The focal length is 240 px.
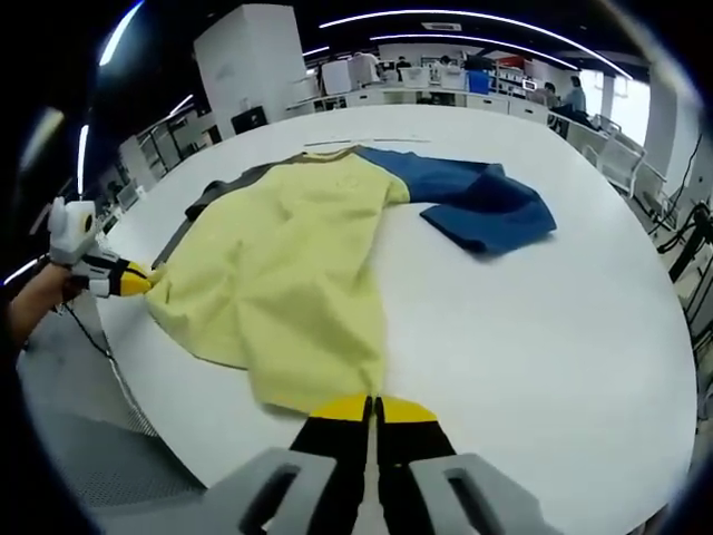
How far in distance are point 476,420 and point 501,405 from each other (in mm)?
18

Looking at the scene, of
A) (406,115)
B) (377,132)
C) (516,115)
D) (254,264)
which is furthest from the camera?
(516,115)

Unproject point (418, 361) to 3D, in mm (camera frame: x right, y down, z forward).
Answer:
(31, 46, 136)

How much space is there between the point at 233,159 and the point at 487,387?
0.813 metres

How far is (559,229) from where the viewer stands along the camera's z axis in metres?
0.193

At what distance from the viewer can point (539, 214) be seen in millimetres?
190

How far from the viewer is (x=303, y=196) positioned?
0.249 metres

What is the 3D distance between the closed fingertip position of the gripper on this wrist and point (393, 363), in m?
0.013

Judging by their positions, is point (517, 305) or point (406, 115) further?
point (406, 115)

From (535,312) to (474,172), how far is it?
22.2 centimetres

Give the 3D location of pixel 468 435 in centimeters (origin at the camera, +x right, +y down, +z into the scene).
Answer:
(5.6, 8.2, 10.2)

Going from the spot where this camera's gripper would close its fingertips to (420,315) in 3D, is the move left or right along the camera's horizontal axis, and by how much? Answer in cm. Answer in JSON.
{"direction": "right", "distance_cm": 2.5}

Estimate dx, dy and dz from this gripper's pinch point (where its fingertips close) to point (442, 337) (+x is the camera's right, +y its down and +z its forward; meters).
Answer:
(0.037, -0.023, 0.016)

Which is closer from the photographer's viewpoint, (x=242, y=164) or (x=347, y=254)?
(x=347, y=254)

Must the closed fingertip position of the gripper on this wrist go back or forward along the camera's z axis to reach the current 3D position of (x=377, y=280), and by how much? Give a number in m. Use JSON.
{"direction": "forward", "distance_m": 0.052}

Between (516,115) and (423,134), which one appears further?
(516,115)

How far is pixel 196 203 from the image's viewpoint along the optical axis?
1.109ft

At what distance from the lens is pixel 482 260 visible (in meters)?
0.180

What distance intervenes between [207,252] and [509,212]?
338 millimetres

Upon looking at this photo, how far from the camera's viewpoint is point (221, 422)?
120 millimetres

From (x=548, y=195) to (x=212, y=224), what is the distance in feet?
1.543

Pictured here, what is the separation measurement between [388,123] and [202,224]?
1.735 ft

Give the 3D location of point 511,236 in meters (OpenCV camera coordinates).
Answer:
(0.136, -0.047, 0.188)

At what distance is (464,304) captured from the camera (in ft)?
0.514

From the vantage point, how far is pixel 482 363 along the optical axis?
12.7 cm

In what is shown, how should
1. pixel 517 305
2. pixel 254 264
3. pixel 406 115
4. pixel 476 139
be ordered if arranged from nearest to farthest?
pixel 517 305 < pixel 254 264 < pixel 476 139 < pixel 406 115

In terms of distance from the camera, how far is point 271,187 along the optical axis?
29.1 cm
